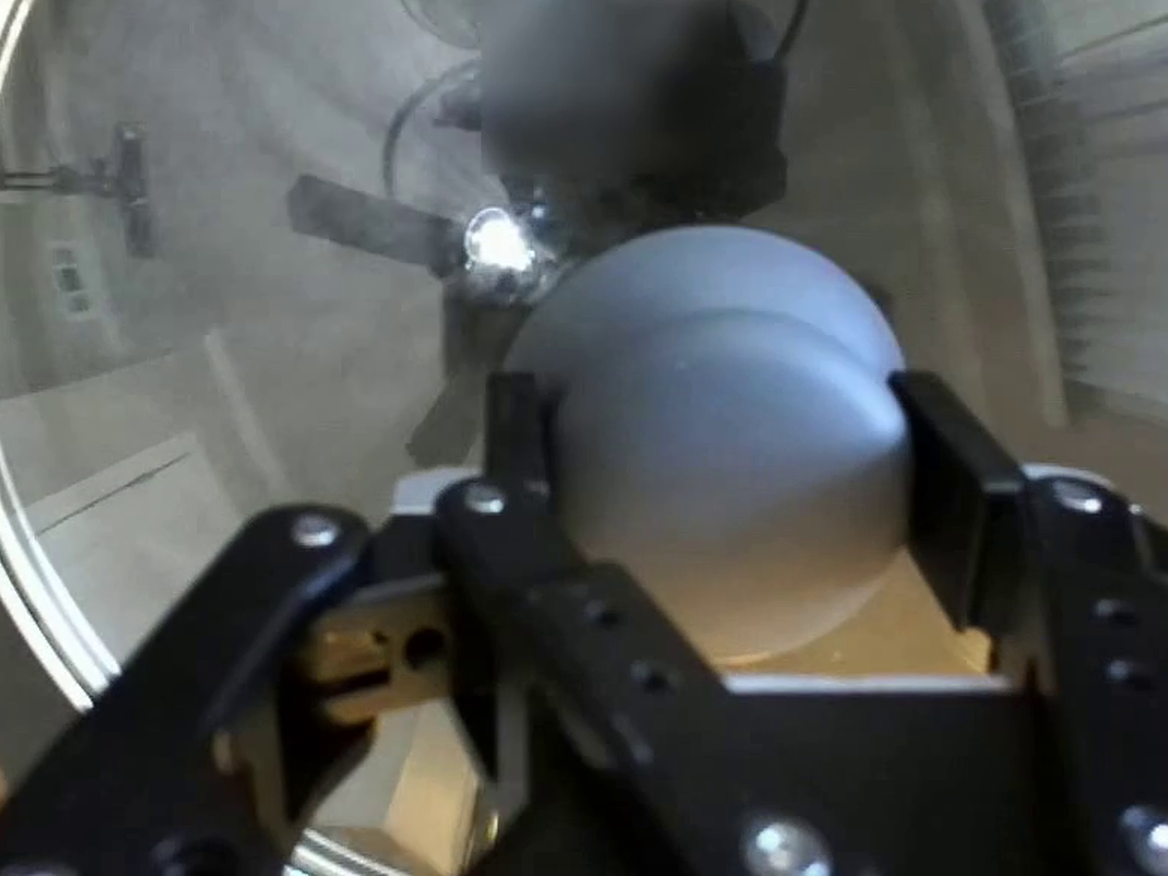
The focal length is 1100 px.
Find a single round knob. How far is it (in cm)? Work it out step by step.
Position in the image: (729, 478)
Edge pixels: (657, 233), (810, 641)
Size in the image = sqrt((810 - 657)^2 + (641 - 233)^2) = 436 px
True size ≈ 6.0 cm
Depth = focal length * true size / size in the image = 1100 * 6.0 / 436 = 15.1 cm
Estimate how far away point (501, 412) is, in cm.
15.0
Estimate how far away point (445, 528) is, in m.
0.120
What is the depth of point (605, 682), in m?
0.087
